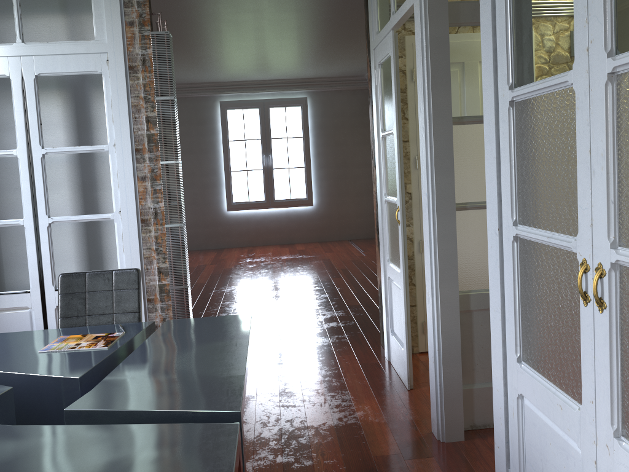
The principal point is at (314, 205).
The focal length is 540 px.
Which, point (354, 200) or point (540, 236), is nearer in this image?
point (540, 236)

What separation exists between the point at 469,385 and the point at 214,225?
25.2 feet

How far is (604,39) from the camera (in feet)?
4.04

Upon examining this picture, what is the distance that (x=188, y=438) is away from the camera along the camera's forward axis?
1.54m

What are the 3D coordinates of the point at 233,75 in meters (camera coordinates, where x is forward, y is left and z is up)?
(9.08, 1.36, 2.17)

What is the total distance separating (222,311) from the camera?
5.51 metres

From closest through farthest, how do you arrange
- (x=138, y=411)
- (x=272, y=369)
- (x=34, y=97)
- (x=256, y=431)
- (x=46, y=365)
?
(x=138, y=411), (x=46, y=365), (x=256, y=431), (x=34, y=97), (x=272, y=369)

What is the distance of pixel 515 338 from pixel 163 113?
8.08ft

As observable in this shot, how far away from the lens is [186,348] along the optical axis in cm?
234

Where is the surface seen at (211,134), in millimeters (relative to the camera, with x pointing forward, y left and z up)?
(9890, 1871, 1296)

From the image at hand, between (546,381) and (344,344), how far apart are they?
2758 mm

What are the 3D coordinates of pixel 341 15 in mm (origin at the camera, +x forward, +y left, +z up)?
(5800, -285, 2031)

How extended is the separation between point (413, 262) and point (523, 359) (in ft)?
7.16

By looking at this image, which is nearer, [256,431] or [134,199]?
[256,431]

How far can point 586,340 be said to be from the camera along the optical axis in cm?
137

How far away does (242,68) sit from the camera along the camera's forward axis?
8.53 meters

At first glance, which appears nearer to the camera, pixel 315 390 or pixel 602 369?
pixel 602 369

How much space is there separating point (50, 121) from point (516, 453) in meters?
3.41

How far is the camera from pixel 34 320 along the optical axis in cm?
344

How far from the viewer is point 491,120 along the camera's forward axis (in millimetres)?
1841

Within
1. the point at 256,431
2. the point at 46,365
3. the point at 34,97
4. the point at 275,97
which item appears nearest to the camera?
the point at 46,365

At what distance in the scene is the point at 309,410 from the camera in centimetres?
316

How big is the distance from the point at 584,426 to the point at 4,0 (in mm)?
4039
